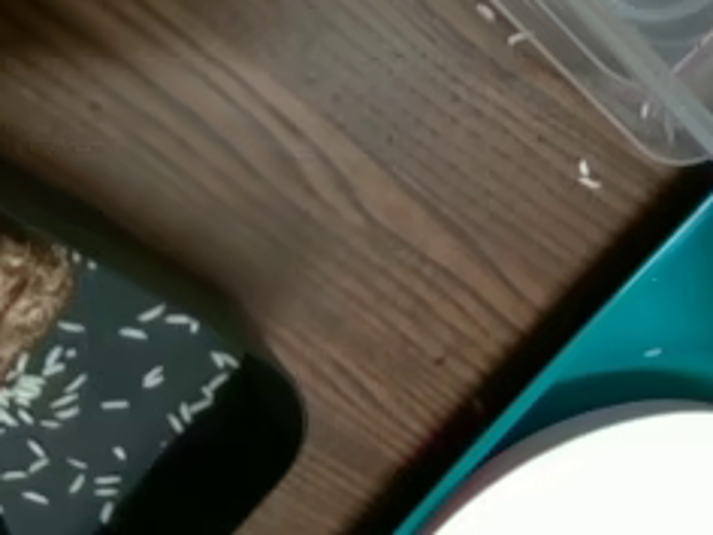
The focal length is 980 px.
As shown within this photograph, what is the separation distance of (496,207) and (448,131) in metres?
0.028

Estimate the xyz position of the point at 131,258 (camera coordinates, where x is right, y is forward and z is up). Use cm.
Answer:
(-5.2, 24.3, 0.2)

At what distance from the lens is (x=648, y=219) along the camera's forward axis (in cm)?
29.2

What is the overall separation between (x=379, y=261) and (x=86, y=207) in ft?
0.257

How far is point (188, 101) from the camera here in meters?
0.248

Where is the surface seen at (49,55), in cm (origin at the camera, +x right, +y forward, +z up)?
(-7.0, 23.7, 4.9)

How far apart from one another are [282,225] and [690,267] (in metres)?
0.128

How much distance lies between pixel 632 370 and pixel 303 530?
116 millimetres

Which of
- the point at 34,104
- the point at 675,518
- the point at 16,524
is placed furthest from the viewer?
the point at 675,518

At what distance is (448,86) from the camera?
0.259 meters

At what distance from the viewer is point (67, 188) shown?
0.252m

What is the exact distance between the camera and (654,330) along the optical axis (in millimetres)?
307

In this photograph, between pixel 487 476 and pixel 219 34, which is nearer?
pixel 219 34

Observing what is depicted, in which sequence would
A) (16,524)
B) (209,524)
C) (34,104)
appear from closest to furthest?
(34,104), (209,524), (16,524)

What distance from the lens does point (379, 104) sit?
0.846ft

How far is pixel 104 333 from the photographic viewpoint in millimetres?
269

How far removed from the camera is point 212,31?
0.241m

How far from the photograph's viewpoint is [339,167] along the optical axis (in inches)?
10.39

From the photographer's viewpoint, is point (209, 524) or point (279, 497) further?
point (279, 497)

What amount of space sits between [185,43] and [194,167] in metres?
0.032

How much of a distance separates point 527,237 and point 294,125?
0.077 metres

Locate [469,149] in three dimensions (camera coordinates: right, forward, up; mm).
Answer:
(32, 269, 33)

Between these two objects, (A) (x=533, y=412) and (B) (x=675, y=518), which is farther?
(B) (x=675, y=518)
